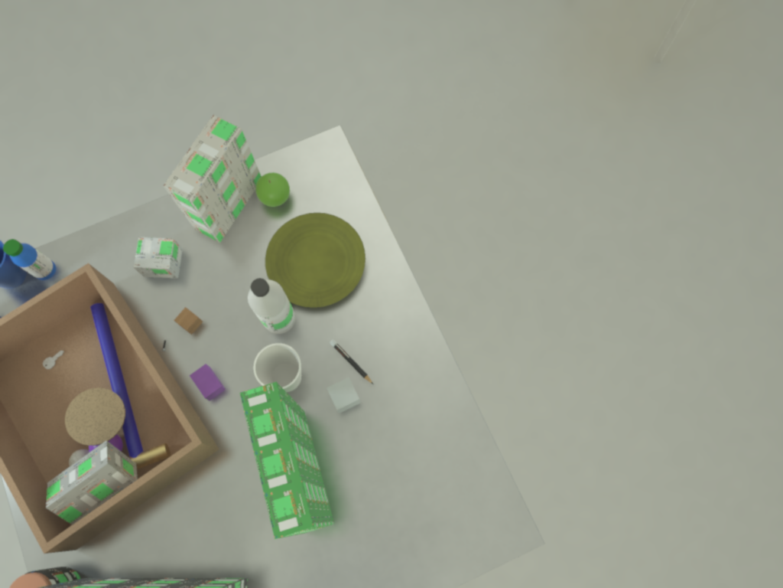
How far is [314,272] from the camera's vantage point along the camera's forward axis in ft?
4.616

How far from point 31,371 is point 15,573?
0.932 meters

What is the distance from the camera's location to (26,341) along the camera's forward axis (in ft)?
4.460

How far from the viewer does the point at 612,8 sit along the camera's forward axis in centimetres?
247.8

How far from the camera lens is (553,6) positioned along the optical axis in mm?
2484

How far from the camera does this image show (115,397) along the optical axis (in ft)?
4.219

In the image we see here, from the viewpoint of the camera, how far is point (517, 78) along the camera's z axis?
2.400m

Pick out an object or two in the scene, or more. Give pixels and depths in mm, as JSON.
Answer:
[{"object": "bottle", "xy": [271, 305], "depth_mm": 1231}, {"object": "pencil", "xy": [350, 360], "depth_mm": 1347}]

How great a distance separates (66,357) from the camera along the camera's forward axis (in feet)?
4.476

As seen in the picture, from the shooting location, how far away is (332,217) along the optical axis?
142.3 cm

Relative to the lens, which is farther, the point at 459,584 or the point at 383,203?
the point at 383,203

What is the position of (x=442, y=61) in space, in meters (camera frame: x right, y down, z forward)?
(0.174, -0.794, 2.424)

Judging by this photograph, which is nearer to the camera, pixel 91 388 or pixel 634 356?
pixel 91 388

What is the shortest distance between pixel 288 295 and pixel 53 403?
0.485m

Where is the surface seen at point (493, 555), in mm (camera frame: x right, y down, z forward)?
(180, 461, 1249)

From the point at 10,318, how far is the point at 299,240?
543 millimetres

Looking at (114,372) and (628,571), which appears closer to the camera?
(114,372)

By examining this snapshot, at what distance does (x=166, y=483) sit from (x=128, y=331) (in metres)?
0.282
